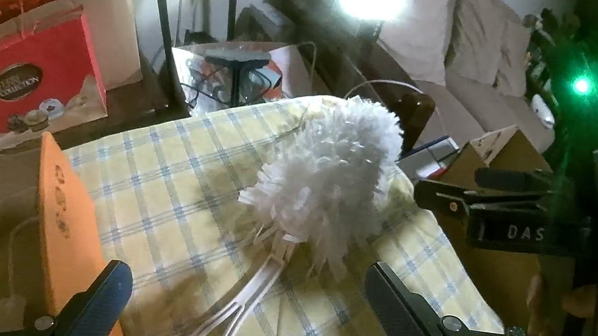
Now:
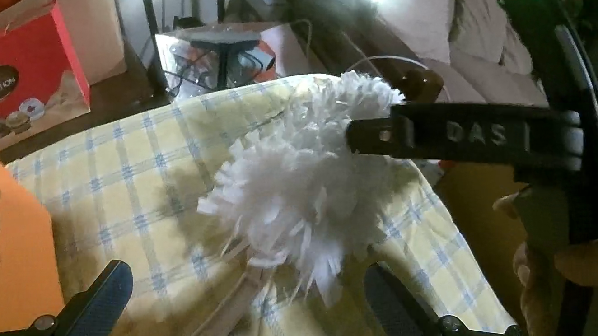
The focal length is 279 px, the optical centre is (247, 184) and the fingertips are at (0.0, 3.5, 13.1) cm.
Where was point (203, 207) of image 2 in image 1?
[243, 198]
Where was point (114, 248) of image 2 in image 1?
[155, 234]
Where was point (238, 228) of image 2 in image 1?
[273, 213]
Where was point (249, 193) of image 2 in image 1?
[281, 187]
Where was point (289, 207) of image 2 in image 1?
[312, 199]
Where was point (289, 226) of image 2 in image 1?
[311, 212]
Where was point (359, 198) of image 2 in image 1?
[362, 196]
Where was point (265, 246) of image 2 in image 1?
[294, 228]
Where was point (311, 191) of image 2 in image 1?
[329, 188]
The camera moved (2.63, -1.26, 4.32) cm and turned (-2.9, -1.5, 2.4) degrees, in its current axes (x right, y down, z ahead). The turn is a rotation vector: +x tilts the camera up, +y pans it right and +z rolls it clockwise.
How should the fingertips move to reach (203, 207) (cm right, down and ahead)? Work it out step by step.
Match in image 1: (243, 198)
Lens distortion: small
Corrected for the turn = (243, 198) rotated by (2.9, 1.5, -2.4) degrees = (251, 184)
Shift in x = 251 − 203 = 48 px
Pixels from centre = 251 − 247 = 4 px
Depth = (focal length × move right − pixels from centre × move ahead) ÷ shift = (279 × 2.63 − 4 × 4.32) ÷ 48 = (733.77 − 17.28) ÷ 48 = 716.49 ÷ 48 = 14.9 cm
Right of the camera = (x − centre x) × depth ÷ focal length = (203 − 247) × 14.9 ÷ 279 = -2.3 cm
Down from the camera = (y − centre y) × depth ÷ focal length = (207 − 184) × 14.9 ÷ 279 = 1.2 cm
From the fingertips = (right, down, depth) − fingertips = (-2.3, 1.2, 14.9) − (0.0, 3.5, 13.1) = (-2.3, -2.3, 1.8) cm
Between the fingers? no
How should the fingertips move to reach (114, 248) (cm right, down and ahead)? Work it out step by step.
Match in image 1: (155, 234)
Lens distortion: too large to triangulate
Depth by eye ≈ 17.7 cm
Right of the camera ≈ -9.4 cm
Down from the camera ≈ 4.6 cm
From the fingertips = (right, down, depth) − fingertips = (-9.4, 4.6, 17.7) − (0.0, 3.5, 13.1) = (-9.4, 1.1, 4.6) cm
Between the fingers? no
